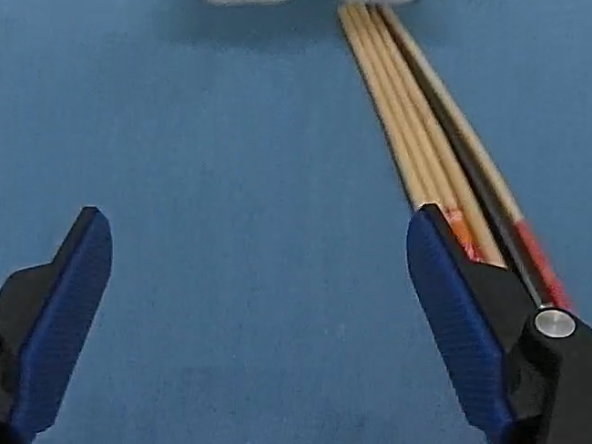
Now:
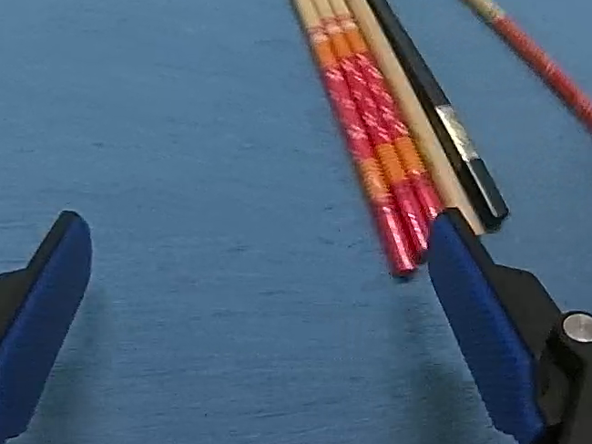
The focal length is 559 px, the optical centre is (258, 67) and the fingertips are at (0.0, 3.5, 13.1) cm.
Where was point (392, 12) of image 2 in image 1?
[495, 199]
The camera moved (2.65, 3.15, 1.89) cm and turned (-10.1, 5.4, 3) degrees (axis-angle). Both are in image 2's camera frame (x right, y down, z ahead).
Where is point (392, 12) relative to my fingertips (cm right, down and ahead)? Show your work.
Same point in image 1: (495, 199)
Lens distortion: too large to triangulate
Depth by eye ≈ 19.3 cm
Right of the camera = (x − centre x) × depth / focal length = (392 − 258) × 19.3 / 559 = 4.6 cm
Down from the camera = (y − centre y) × depth / focal length = (12 − 67) × 19.3 / 559 = -1.9 cm
From the fingertips = (right, down, depth) − fingertips = (4.6, -1.9, 19.3) − (0.0, 3.5, 13.1) = (4.6, -5.4, 6.2) cm
If I closed now, would that point be between the fingertips? no
